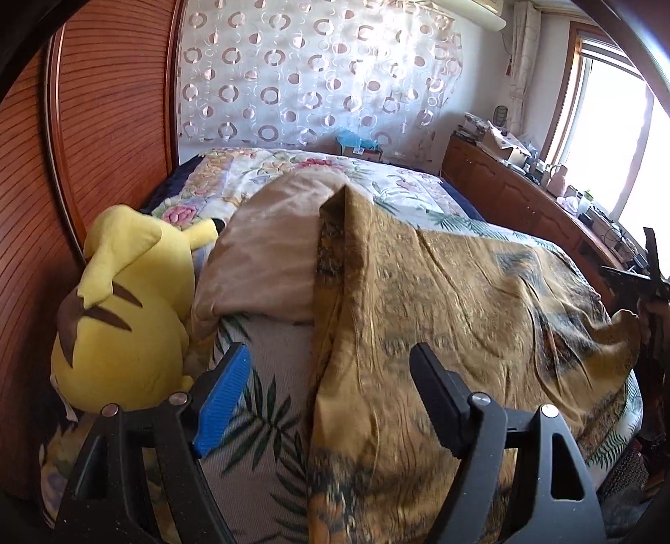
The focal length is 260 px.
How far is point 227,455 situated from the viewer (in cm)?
11.8

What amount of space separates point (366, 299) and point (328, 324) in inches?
1.27

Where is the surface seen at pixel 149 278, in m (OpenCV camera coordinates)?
(-0.292, 0.007, 0.333)

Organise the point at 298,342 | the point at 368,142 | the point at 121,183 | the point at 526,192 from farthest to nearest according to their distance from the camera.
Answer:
the point at 368,142 → the point at 526,192 → the point at 121,183 → the point at 298,342

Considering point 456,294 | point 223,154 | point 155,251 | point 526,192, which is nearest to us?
point 456,294

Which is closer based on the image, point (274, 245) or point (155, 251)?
point (274, 245)

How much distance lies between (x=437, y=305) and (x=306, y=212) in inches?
6.27

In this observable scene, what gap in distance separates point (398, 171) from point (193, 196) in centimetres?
108.4

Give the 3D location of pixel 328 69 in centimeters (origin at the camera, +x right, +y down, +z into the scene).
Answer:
(-3.5, -146.8, 146.2)

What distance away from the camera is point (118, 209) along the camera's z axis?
0.31 metres

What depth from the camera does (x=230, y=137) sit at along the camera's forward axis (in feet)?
5.56

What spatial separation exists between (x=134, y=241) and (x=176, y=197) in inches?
18.52

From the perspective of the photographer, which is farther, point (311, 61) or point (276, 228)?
point (311, 61)

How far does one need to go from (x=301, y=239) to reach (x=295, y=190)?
0.09m

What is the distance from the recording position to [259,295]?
0.19m

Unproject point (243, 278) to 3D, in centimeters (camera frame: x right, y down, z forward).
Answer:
(-7.3, 0.5, 20.0)

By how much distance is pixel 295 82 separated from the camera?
1492 millimetres

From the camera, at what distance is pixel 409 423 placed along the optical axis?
113mm

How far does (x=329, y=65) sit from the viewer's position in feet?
4.72

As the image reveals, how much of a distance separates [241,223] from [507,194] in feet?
5.84

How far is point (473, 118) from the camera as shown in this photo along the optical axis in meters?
1.62

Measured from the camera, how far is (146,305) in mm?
309

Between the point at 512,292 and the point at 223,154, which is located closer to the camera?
the point at 512,292
